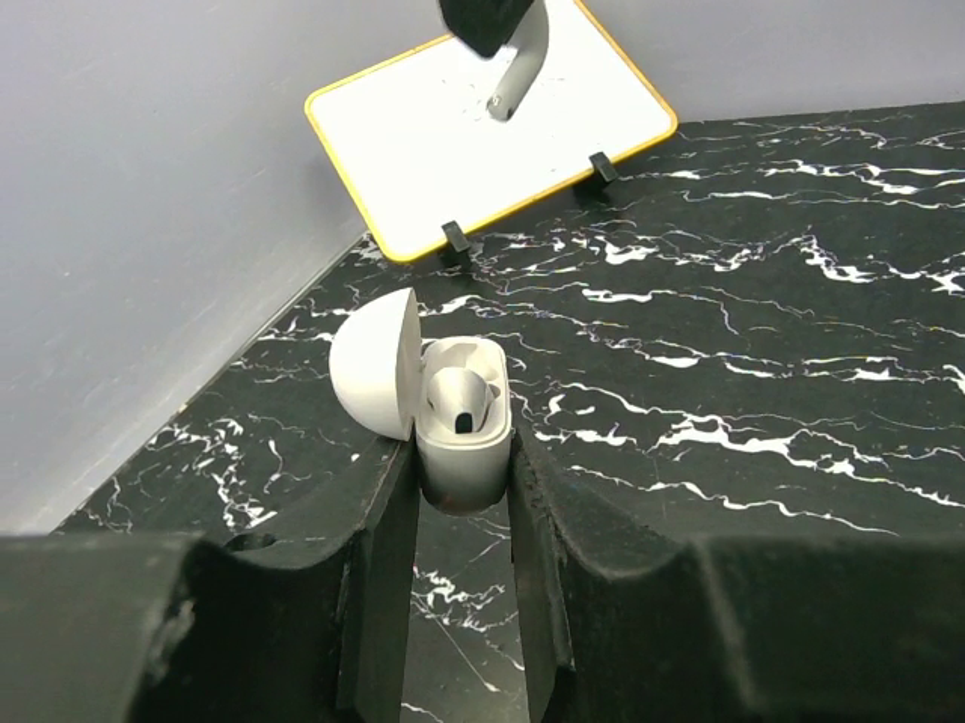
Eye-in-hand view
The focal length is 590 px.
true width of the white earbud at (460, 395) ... 1.4 cm
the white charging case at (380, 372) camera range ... 11.7 cm
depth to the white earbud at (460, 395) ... 12.6 cm
